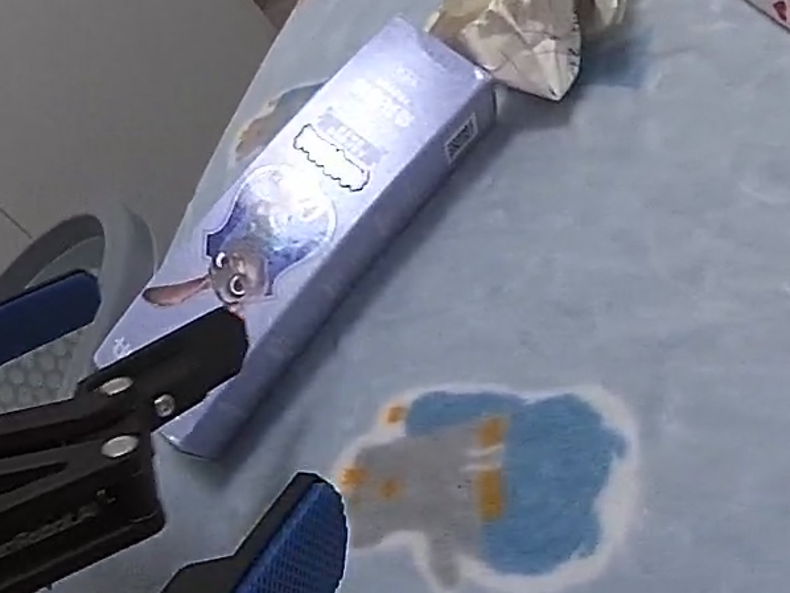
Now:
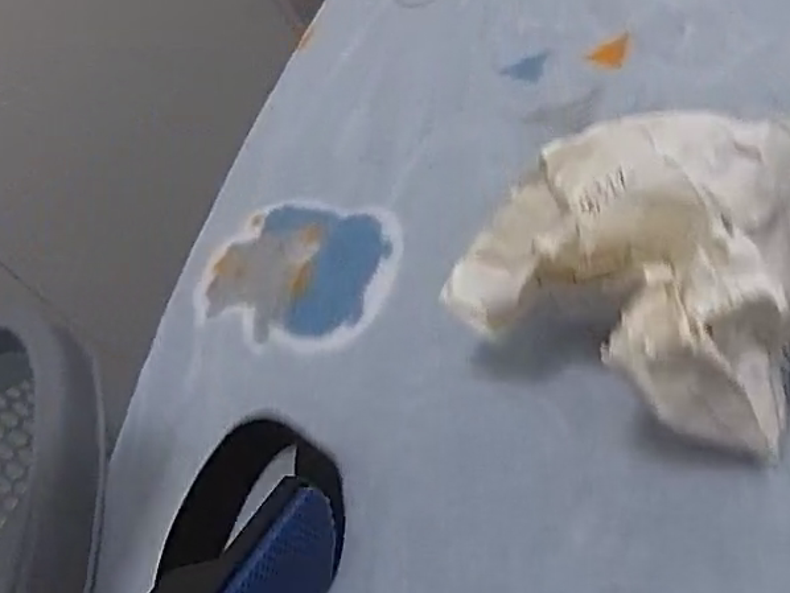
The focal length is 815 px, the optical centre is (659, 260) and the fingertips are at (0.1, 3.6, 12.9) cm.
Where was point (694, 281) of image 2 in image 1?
[505, 1]
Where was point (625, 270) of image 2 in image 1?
[471, 11]
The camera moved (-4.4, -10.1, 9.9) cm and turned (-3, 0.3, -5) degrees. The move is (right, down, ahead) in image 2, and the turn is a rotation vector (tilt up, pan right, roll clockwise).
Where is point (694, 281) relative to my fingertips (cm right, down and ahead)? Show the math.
Match in image 1: (505, 1)
Lens distortion: small
Without the rotation = (505, 1) rotated by (3, -0.3, 5) degrees = (523, -60)
Parallax in y = -60 - 281 = -341 px
Pixels from centre = -60 - 260 = -320 px
Depth = (focal length * move down - pixels from centre * move ahead) / parallax = (815 * (-10.1) - (-320) * 9.9) / (-341) = (-8231.5 - (-3168)) / (-341) = -5063.5 / (-341) = 14.8 cm
Right of the camera = (x - centre x) * depth / focal length = (694 - 659) * 14.8 / 815 = 0.6 cm
Down from the camera = (y - centre y) * depth / focal length = (281 - 260) * 14.8 / 815 = 0.4 cm
From the fingertips = (right, down, depth) - fingertips = (0.6, 0.4, 14.8) - (0.1, 3.6, 12.9) = (0.5, -3.2, 1.9) cm
Between the fingers? no
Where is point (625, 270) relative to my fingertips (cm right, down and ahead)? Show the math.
Match in image 1: (471, 11)
Lens distortion: large, but it mostly cancels out here
Without the rotation = (471, 11) rotated by (3, -0.3, 5) degrees = (488, -53)
Parallax in y = -53 - 270 = -323 px
Pixels from centre = -53 - 260 = -313 px
Depth = (focal length * move down - pixels from centre * move ahead) / parallax = (815 * (-10.1) - (-313) * 9.9) / (-323) = (-8231.5 - (-3098.7)) / (-323) = -5132.8 / (-323) = 15.9 cm
Right of the camera = (x - centre x) * depth / focal length = (625 - 659) * 15.9 / 815 = -0.7 cm
Down from the camera = (y - centre y) * depth / focal length = (270 - 260) * 15.9 / 815 = 0.2 cm
From the fingertips = (right, down, depth) - fingertips = (-0.7, 0.2, 15.9) - (0.1, 3.6, 12.9) = (-0.8, -3.4, 3.0) cm
Between the fingers? no
